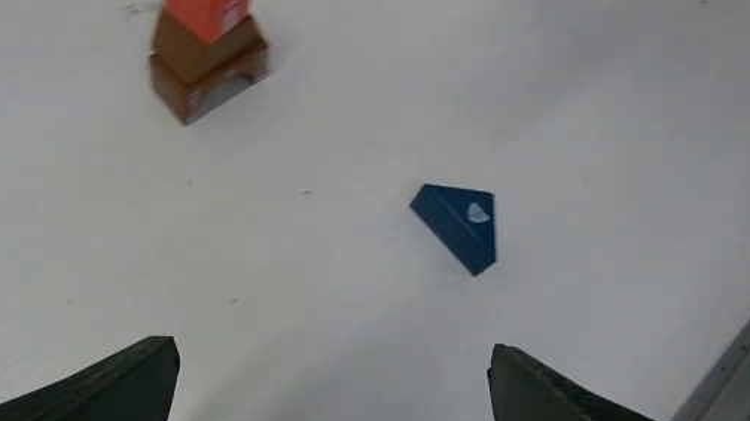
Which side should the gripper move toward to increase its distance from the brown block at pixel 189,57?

Right

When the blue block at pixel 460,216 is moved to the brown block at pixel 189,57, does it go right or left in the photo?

Left

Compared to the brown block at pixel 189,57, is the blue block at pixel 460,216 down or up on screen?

Down

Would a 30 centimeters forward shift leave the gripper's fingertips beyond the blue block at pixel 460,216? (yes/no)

Yes

